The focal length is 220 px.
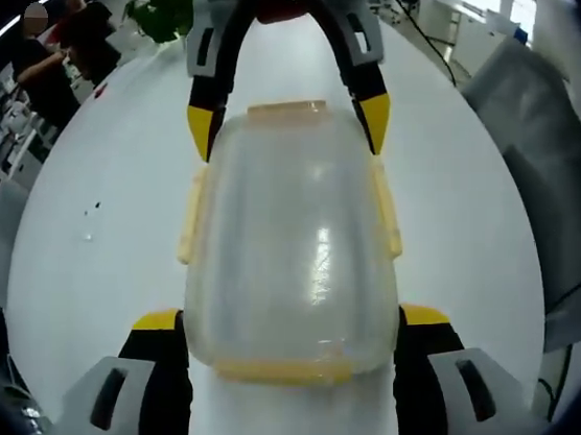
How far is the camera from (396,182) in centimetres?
20.1

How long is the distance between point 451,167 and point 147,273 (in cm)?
35.2

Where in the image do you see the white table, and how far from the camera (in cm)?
(107, 218), 22.7 cm

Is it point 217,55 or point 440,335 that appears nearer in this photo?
point 440,335

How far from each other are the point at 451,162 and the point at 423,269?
13.9 cm

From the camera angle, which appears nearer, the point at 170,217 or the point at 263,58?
the point at 170,217

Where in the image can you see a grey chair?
(556,166)

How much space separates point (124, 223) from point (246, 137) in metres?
0.192

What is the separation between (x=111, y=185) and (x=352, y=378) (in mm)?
382

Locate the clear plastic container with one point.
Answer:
(289, 239)

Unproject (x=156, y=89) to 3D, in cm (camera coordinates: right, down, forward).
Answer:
(-30.3, -28.5, 36.8)

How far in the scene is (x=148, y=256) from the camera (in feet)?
0.646

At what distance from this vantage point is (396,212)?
7.39 inches

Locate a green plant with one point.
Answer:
(164,9)

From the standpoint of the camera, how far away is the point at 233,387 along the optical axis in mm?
138

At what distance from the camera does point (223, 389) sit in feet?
0.451

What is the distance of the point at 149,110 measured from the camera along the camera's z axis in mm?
327

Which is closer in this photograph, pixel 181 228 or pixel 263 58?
pixel 181 228

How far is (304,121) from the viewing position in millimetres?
165

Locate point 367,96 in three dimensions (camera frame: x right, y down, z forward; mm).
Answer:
(49, -76, 120)

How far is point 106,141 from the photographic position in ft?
1.035
